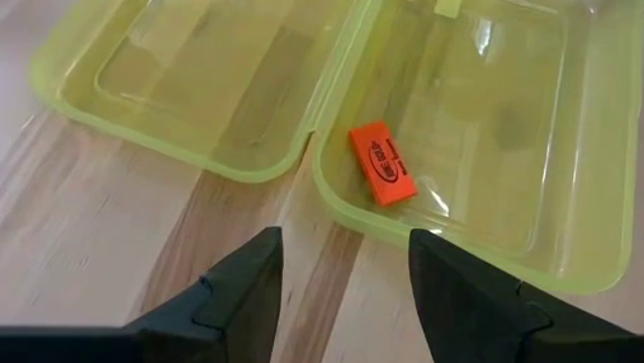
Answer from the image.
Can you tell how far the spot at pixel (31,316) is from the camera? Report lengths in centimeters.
17.6 centimeters
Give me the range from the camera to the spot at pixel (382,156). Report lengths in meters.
0.218 meters
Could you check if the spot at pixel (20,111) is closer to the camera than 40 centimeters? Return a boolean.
true
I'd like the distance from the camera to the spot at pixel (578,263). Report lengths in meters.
0.225 meters
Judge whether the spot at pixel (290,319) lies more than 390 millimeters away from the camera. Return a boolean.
false
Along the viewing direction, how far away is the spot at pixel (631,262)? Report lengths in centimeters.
23.2 centimeters
